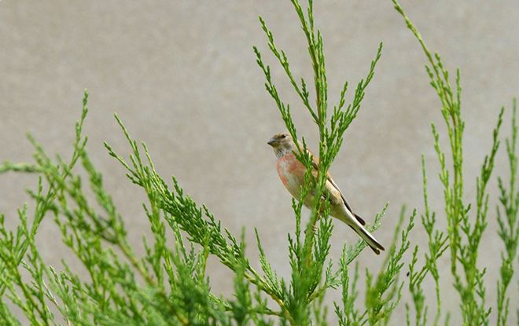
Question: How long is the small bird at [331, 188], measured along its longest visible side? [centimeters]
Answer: 13.0 cm.

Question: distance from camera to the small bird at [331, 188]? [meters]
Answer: 0.862 m.

